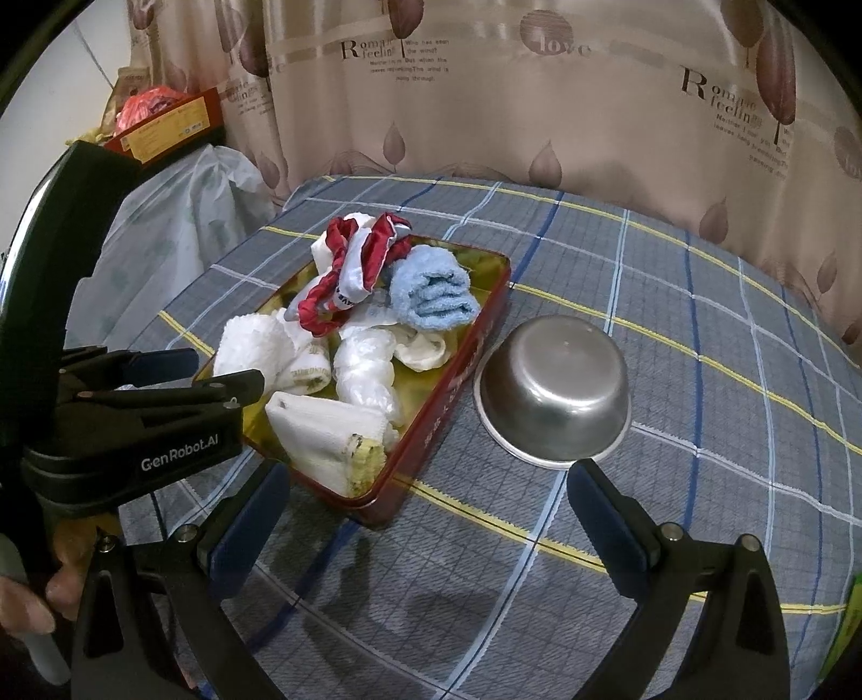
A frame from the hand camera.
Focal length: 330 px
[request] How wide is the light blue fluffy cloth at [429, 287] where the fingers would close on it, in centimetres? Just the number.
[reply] 5.5
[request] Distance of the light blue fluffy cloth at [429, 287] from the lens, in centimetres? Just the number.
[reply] 21.6
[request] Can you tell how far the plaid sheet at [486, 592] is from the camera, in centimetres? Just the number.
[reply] 15.5
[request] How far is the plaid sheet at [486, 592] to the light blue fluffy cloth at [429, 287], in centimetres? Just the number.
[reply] 19.3
